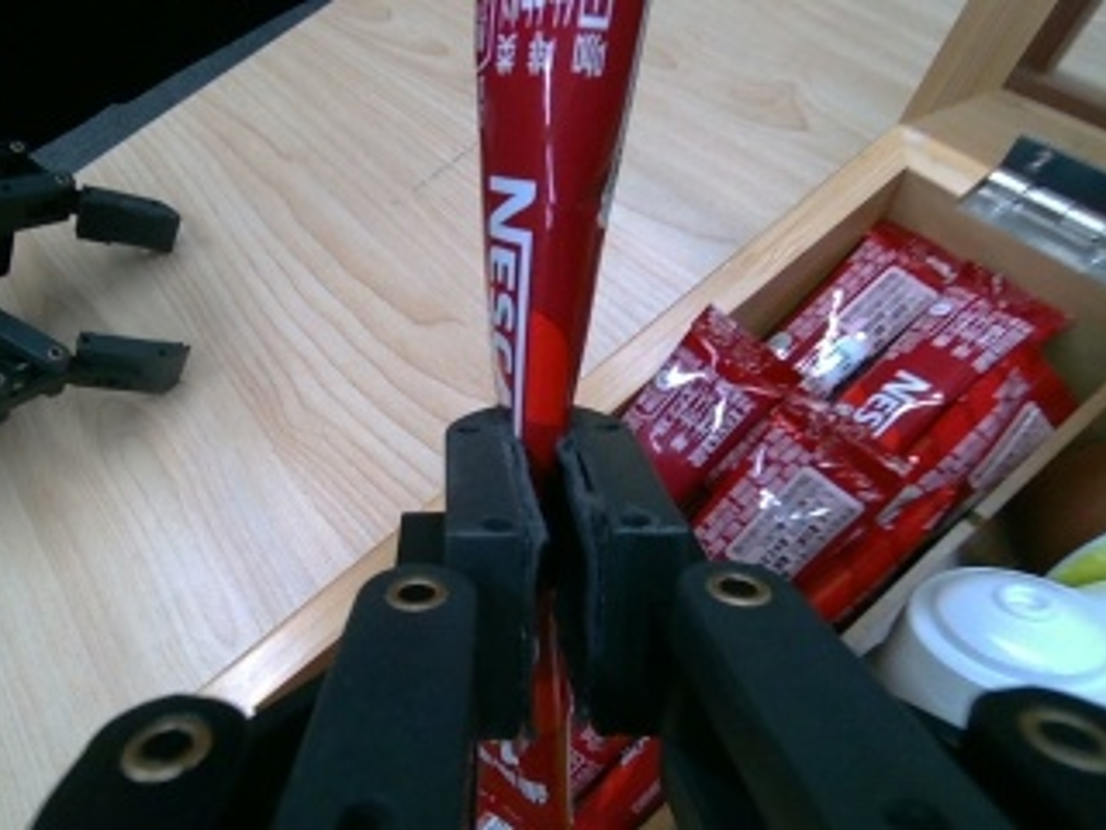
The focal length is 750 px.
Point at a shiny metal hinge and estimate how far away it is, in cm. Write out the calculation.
Pixel: (1076, 191)
Edge pixels: (1051, 255), (1095, 168)
Size in the image = √((1095 − 1051)² + (255 − 168)²) = 97 px
True size ≈ 2.1 cm
Distance = focal length × true size ÷ size in the image = 750 × 2.1 ÷ 97 = 16.2 cm
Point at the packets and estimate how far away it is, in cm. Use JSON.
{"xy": [845, 434], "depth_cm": 15.3}
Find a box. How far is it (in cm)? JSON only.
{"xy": [845, 191], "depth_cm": 19.1}
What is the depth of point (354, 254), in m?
0.32
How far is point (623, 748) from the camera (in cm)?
16.5
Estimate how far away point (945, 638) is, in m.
0.14
